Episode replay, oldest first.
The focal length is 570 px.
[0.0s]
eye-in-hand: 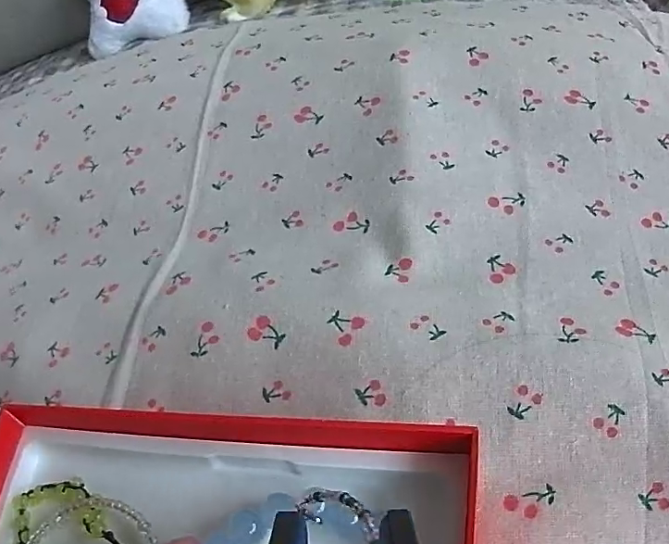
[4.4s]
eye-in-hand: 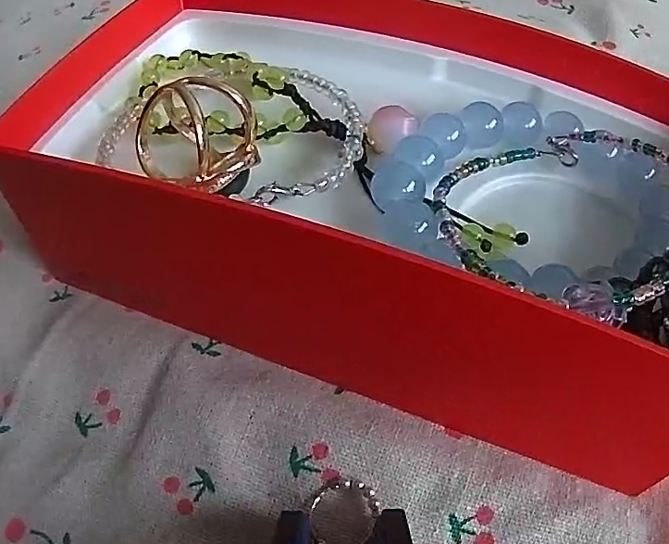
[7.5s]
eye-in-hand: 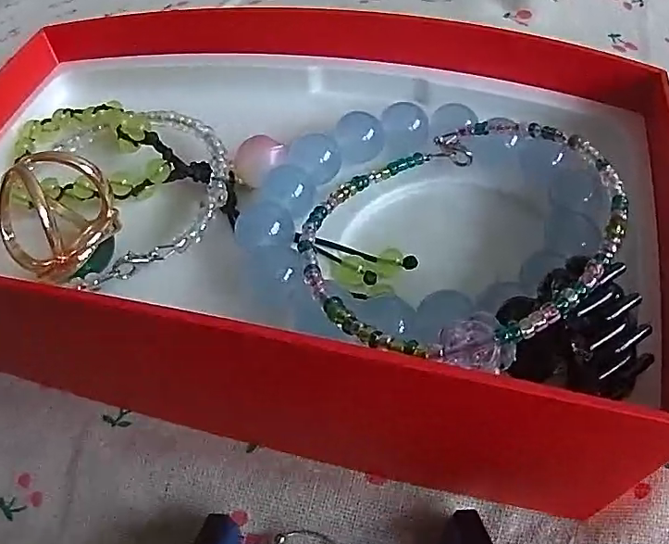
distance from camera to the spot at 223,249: 4.6 inches
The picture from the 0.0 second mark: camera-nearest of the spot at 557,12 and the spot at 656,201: The spot at 656,201
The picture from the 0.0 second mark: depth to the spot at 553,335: 8.6 inches
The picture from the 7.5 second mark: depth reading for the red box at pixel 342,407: 3.6 inches
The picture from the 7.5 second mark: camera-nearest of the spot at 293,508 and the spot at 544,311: The spot at 544,311
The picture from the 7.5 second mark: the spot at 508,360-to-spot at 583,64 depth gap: 1.7 inches
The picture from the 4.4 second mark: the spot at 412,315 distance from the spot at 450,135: 2.1 inches
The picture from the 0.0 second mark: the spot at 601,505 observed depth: 6.8 inches
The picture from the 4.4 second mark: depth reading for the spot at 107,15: 10.1 inches
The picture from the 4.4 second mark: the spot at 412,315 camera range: 4.0 inches
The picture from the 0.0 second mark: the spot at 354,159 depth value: 12.1 inches
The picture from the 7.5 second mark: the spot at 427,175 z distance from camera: 4.9 inches
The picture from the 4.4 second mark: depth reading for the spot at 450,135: 5.2 inches
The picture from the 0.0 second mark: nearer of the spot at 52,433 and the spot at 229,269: The spot at 52,433
